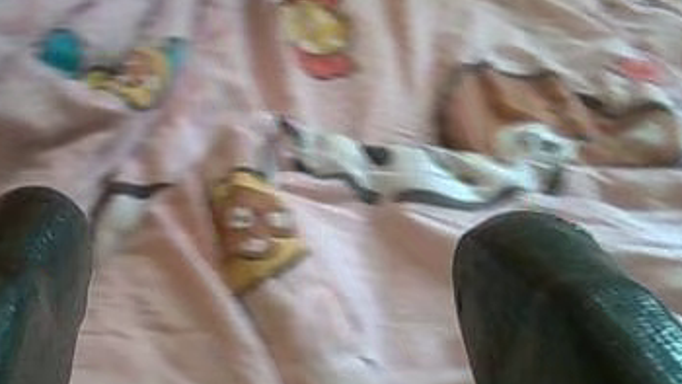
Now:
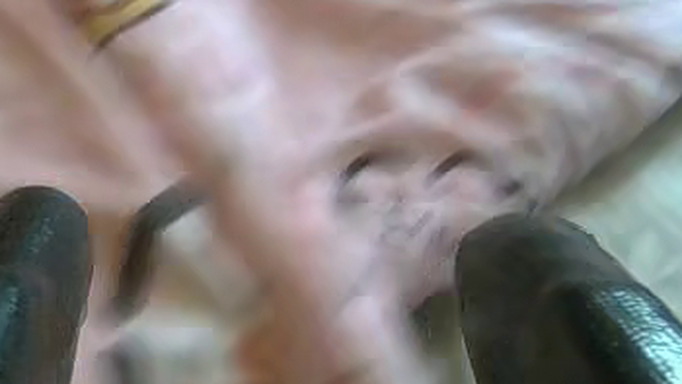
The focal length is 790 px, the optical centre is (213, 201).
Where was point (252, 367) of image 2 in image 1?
out of view
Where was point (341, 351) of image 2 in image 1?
out of view
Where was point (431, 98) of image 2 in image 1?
hidden
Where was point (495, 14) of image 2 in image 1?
hidden
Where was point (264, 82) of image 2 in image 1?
[374, 322]
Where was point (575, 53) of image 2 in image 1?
hidden
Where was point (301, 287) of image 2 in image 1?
out of view
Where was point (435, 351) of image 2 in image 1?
out of view
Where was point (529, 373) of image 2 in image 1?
on the gripper
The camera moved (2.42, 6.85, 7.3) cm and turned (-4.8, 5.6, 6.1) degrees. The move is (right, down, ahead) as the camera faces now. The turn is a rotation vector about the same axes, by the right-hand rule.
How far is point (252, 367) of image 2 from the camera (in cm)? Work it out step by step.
Match in image 1: out of view, so can't triangulate
Depth by eye ≈ 23.0 cm
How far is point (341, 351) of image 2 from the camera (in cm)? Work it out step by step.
Match in image 1: out of view, so can't triangulate
Depth by eye ≈ 23.4 cm
